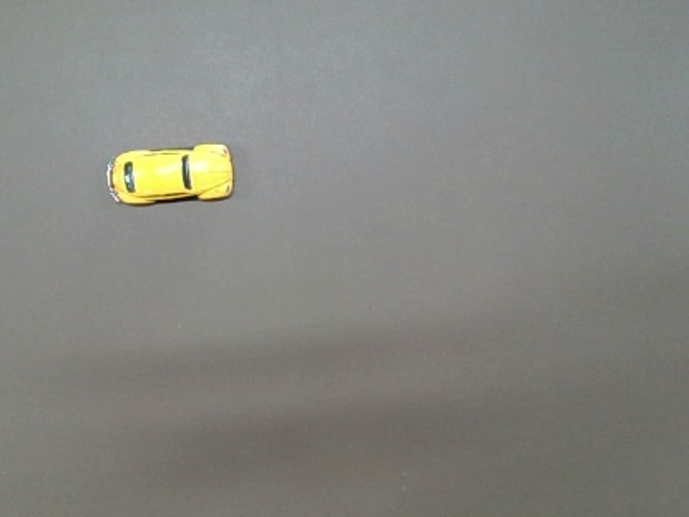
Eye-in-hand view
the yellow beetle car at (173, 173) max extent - 11.0 cm
